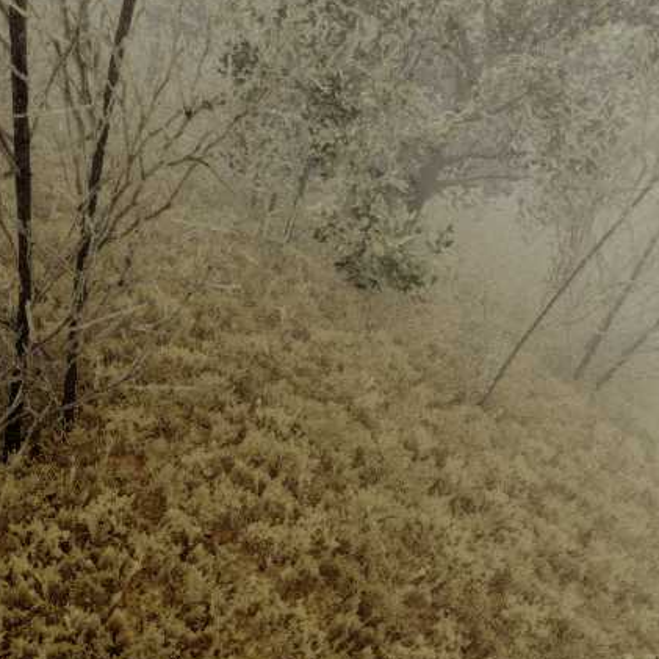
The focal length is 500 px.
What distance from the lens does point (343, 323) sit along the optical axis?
392 inches

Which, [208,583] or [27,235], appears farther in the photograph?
[208,583]

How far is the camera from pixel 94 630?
4.02 metres

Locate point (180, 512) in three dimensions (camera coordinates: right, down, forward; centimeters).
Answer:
(-153, 190, 500)

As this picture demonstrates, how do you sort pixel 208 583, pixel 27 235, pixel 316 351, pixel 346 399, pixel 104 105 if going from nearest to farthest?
pixel 27 235
pixel 104 105
pixel 208 583
pixel 346 399
pixel 316 351

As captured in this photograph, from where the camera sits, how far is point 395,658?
4528mm

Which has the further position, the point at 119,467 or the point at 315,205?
the point at 315,205

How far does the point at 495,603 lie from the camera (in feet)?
18.9

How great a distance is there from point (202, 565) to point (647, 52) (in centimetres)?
933

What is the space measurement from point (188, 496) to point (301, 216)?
9.31 meters

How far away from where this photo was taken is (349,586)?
5.04 meters

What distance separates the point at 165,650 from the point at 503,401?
736 centimetres

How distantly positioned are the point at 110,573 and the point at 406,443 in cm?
468

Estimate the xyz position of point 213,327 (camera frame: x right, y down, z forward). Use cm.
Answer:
(-195, 1, 847)

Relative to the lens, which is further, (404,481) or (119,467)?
(404,481)

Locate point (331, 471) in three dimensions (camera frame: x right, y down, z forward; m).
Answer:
(0.02, 1.97, 6.69)

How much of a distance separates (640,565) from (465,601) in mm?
3128

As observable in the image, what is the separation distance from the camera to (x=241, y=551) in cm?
533

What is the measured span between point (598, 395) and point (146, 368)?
9.56 meters

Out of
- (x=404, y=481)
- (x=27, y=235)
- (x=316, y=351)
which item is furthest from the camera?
(x=316, y=351)

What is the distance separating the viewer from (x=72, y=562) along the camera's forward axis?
439cm

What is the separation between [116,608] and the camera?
4.02 meters

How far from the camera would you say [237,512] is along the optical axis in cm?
573
